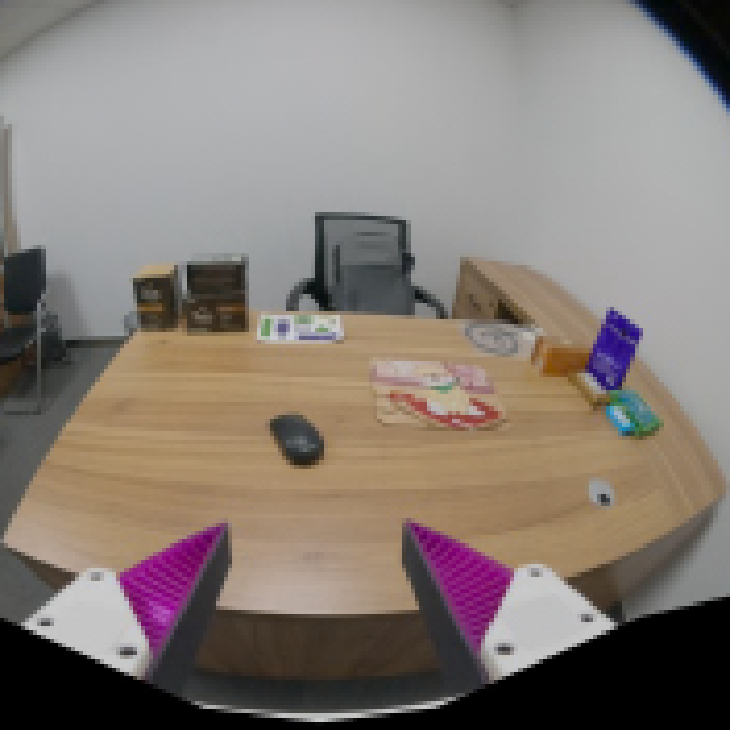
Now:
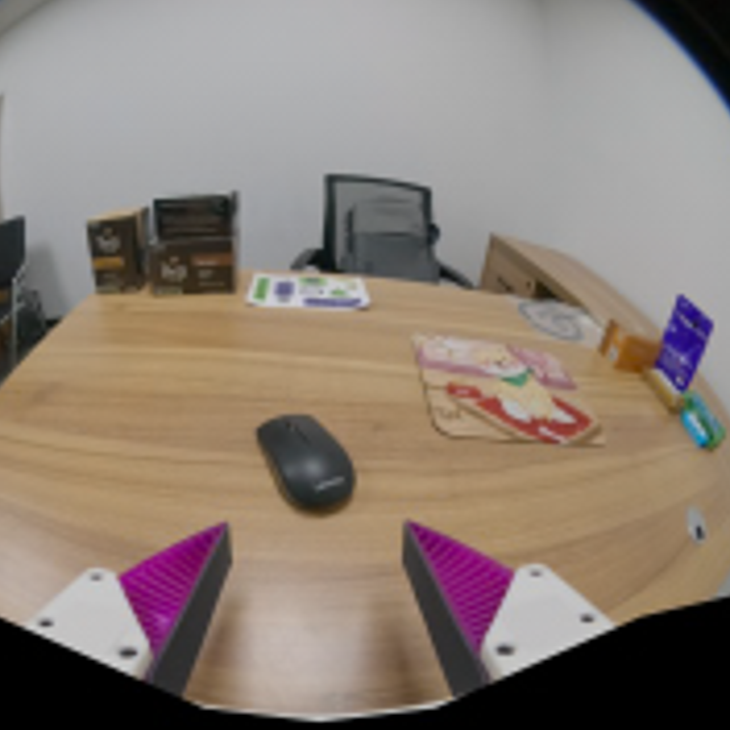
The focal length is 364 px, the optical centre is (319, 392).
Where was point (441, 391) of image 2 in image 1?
[385, 397]
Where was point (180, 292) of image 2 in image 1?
[207, 330]
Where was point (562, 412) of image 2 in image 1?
[475, 409]
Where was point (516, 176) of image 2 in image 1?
[489, 199]
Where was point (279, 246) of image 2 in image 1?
[278, 277]
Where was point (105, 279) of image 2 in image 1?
[148, 320]
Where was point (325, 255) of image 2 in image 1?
[317, 284]
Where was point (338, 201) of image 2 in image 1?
[326, 237]
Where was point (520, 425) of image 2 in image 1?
[438, 417]
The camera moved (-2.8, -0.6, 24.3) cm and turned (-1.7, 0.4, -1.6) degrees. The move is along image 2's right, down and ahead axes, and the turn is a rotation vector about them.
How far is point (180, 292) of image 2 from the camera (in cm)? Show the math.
Match in image 1: (207, 330)
Lens distortion: too large to triangulate
Depth ≈ 56.6 cm
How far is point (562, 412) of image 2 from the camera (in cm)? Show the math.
Match in image 1: (475, 409)
Lens distortion: too large to triangulate
Depth ≈ 39.4 cm
